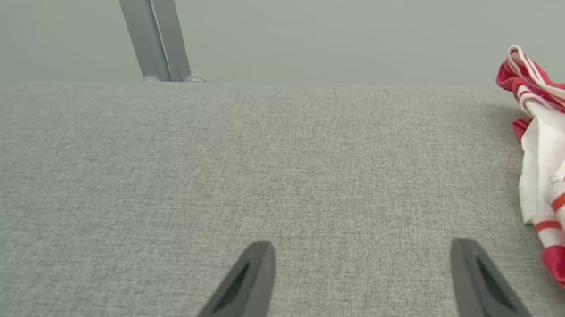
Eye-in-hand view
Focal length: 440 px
camera depth of the point at (552, 257)	0.146 metres
Distance (the point at (326, 157), the point at (545, 244))	0.121 metres
direct distance the point at (533, 174)–the point at (398, 105)	0.129 metres
